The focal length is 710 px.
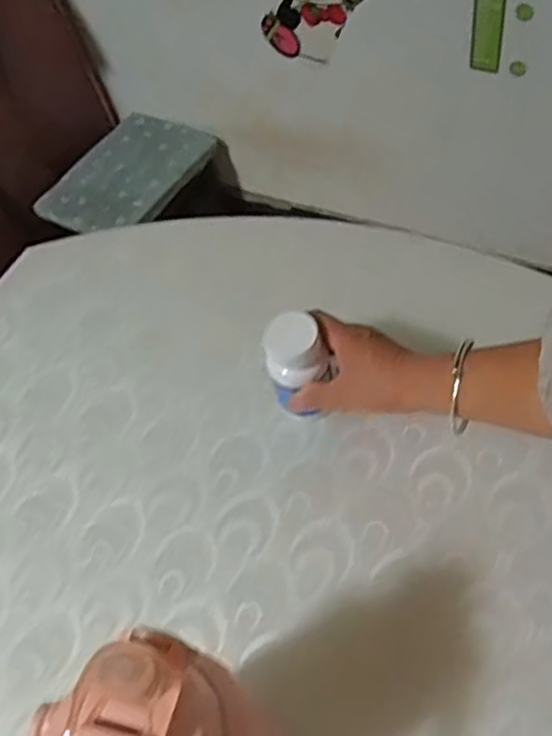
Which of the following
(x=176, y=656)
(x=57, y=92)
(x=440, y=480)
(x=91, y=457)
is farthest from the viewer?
(x=57, y=92)

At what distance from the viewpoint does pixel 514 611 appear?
538 mm

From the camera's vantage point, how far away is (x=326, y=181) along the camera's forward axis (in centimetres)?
152.0

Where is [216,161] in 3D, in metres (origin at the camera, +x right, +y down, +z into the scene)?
(-0.140, -0.526, 1.781)

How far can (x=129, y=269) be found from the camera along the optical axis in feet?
2.55

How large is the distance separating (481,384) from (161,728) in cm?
29.1

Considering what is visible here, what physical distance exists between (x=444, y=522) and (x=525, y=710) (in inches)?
5.69

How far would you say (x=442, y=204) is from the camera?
1.41 meters

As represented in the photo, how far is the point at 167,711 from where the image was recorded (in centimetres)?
35.2

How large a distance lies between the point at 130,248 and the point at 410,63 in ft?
2.32

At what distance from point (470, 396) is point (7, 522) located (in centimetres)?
41.0

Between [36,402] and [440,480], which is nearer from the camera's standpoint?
[440,480]

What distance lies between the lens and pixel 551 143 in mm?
1178

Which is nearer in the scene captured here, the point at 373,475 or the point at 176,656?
the point at 176,656

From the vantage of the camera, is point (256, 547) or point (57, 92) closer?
point (256, 547)

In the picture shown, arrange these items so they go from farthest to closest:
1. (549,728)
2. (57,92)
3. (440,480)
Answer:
(57,92) → (440,480) → (549,728)

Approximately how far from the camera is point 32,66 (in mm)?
1473

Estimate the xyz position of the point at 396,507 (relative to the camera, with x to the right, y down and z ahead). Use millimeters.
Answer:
(104, 114, 596)

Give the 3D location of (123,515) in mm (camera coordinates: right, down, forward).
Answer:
(-125, 122, 634)

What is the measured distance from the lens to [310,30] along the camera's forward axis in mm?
1260

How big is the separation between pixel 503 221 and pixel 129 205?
759 mm

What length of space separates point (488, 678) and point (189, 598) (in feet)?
0.77

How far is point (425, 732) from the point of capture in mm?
507
